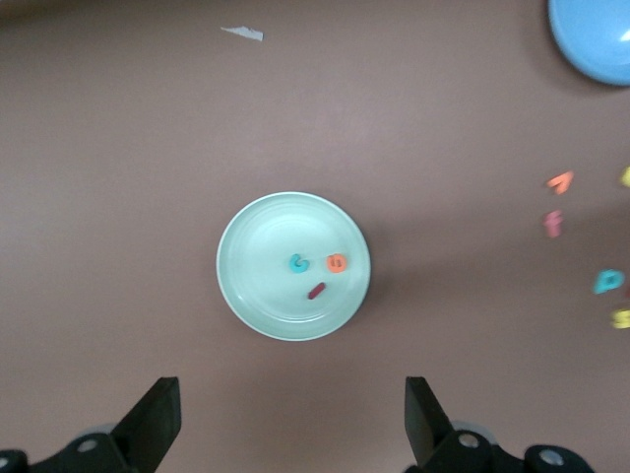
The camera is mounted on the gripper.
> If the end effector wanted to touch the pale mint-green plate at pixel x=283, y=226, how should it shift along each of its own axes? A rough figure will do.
left by 4cm, up by 5cm, forward by 34cm
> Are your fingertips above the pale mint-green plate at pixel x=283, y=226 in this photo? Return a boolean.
false
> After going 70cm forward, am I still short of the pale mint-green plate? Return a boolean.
false
